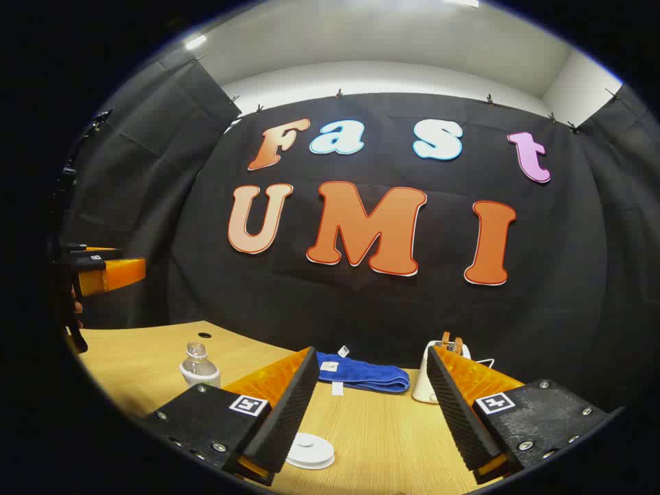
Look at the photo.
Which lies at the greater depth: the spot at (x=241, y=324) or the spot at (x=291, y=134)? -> the spot at (x=291, y=134)
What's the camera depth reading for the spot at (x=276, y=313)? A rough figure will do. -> 735 mm
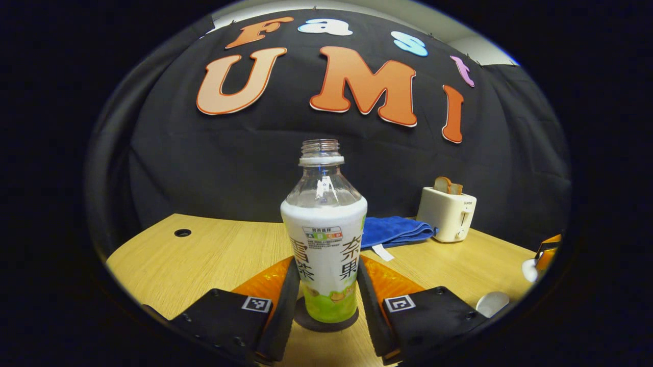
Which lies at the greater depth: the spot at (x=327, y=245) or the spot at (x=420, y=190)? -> the spot at (x=420, y=190)
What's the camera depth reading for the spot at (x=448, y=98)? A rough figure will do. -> 455 mm
